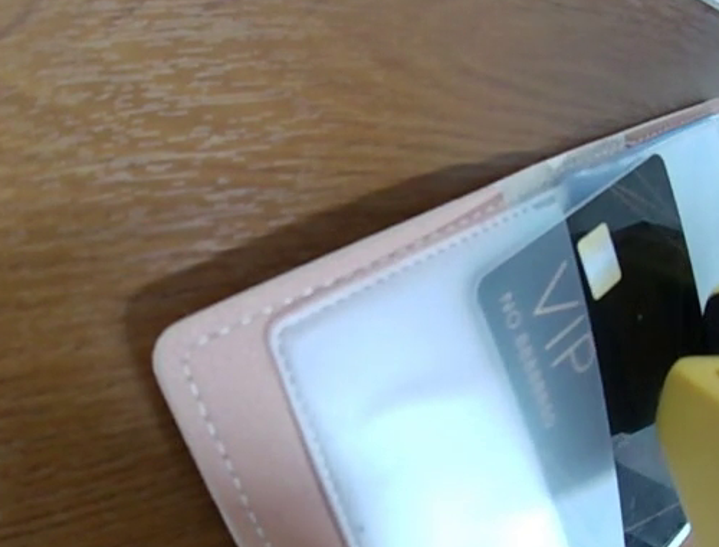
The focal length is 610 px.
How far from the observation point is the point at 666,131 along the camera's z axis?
0.401 feet

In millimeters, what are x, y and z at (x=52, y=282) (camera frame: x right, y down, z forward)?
(-38, 1, 68)

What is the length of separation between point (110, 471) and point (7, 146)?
0.044m

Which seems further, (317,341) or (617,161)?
(617,161)

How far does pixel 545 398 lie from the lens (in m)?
0.103

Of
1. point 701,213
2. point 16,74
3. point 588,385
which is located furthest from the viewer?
point 701,213

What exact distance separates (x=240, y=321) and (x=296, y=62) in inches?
1.46

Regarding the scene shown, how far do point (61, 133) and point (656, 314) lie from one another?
11.5cm

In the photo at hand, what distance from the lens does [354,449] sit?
84 mm

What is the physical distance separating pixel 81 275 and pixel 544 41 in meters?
0.089

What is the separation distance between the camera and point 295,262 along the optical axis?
0.083 m

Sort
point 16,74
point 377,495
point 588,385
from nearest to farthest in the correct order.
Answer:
point 16,74
point 377,495
point 588,385

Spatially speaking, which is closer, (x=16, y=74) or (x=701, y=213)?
(x=16, y=74)

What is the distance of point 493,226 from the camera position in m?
0.096

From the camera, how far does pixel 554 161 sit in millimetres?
104

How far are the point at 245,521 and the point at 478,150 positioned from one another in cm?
6.8

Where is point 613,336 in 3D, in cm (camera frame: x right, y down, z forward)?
(5.0, 1.2, 11.2)

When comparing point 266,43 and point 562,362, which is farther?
point 562,362

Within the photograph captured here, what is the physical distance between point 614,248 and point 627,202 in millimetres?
11

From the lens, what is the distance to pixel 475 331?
9.5cm

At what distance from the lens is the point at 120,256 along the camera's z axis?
7.2 centimetres

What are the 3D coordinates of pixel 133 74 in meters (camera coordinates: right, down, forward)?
(-0.029, -0.026, 0.071)

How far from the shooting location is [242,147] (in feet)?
0.259
